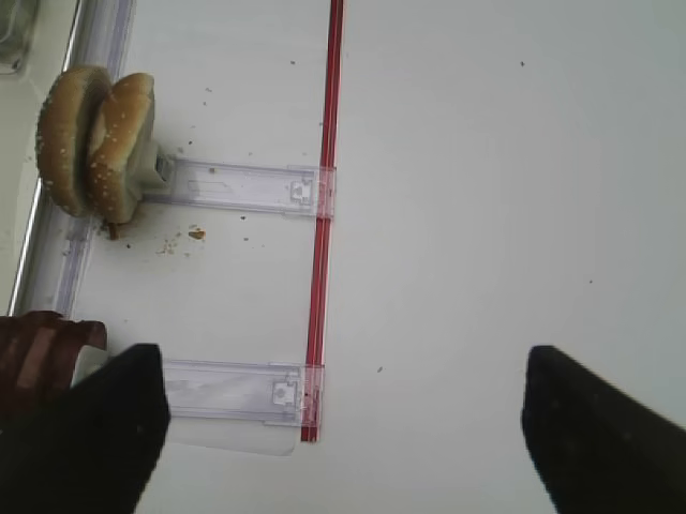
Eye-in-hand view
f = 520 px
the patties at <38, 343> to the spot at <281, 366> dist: 14.0cm
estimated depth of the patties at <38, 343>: 27.7cm
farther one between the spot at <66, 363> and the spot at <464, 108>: The spot at <464, 108>
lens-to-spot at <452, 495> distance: 33.2cm
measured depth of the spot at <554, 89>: 42.3cm
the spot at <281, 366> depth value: 34.4cm
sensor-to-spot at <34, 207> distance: 33.8cm
